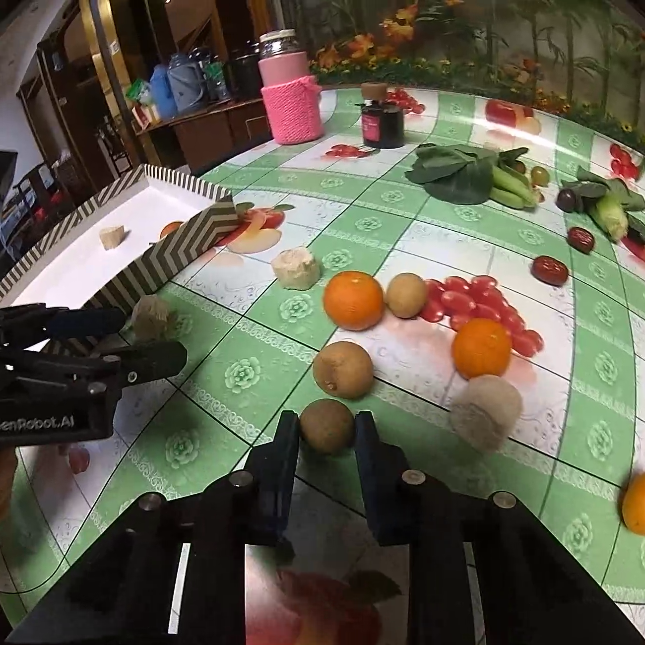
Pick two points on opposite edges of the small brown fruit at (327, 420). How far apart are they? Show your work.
Actual size: about 2.2 cm
Endpoints: (327, 398), (327, 454)
Size in pixels = 454 - 398 = 56 px
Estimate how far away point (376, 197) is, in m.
0.249
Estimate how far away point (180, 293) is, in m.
0.207
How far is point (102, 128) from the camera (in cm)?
259.6
